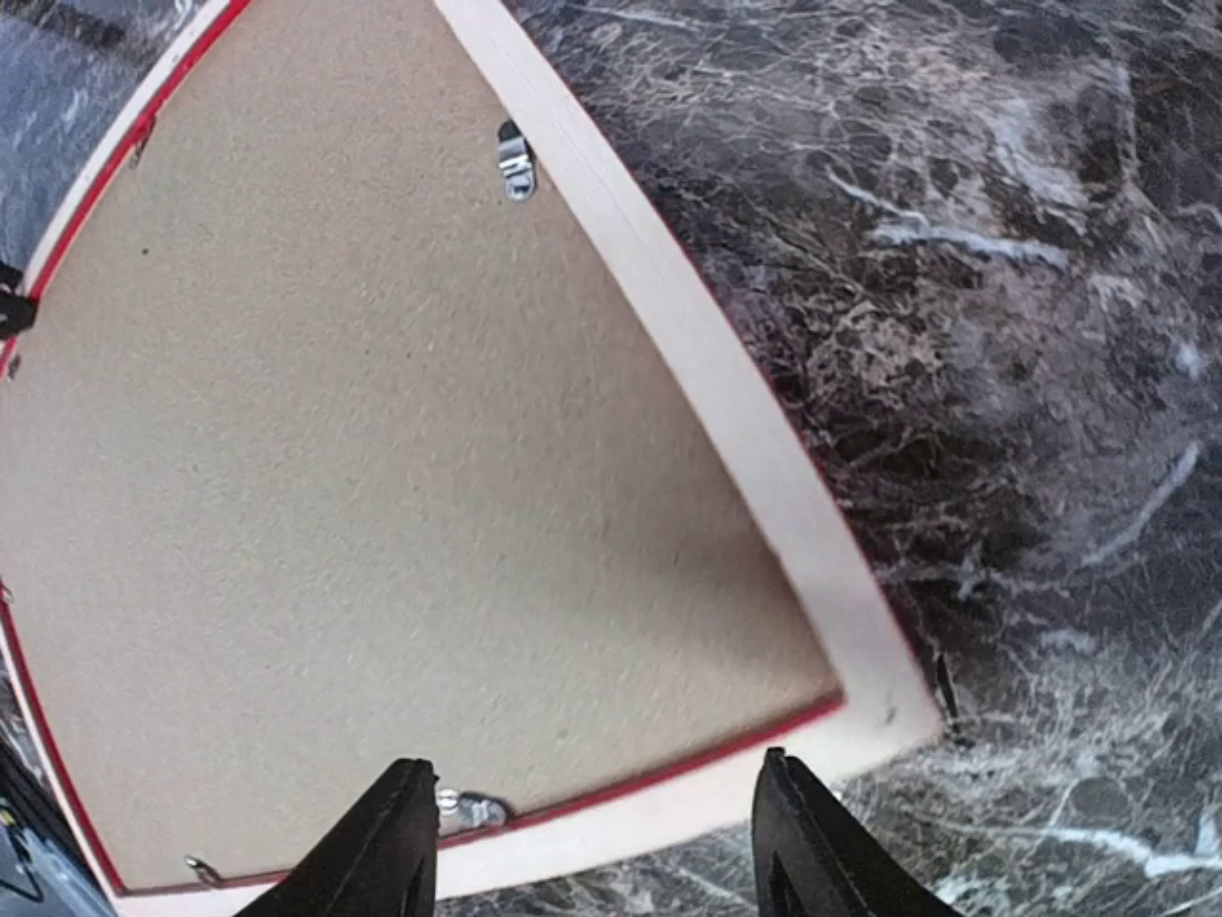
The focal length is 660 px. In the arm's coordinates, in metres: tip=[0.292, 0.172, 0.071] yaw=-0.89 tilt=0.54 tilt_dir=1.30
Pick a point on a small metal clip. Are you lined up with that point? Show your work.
Small metal clip: at (516, 157)
Going straight down, the gripper lands at: (676, 679)
Offset right in the picture ≈ -0.041 m
Offset up in the picture ≈ 0.129 m
Picture right, in the arm's axes = (cos(yaw), sin(yaw)) = (cos(-0.89), sin(-0.89)) = (0.629, -0.777)
Picture up, in the arm's axes = (-sin(yaw), cos(yaw)) = (0.777, 0.629)
Move = offset right * picture right + offset up * picture up = -0.041 * (0.629, -0.777) + 0.129 * (0.777, 0.629) = (0.074, 0.113) m
Goal = tip + move = (0.292, 0.172) + (0.074, 0.113) = (0.366, 0.285) m
Length of the move = sqrt(0.074^2 + 0.113^2) = 0.135 m
Lined up (within 0.02 m)? 0.135 >= 0.02, so no
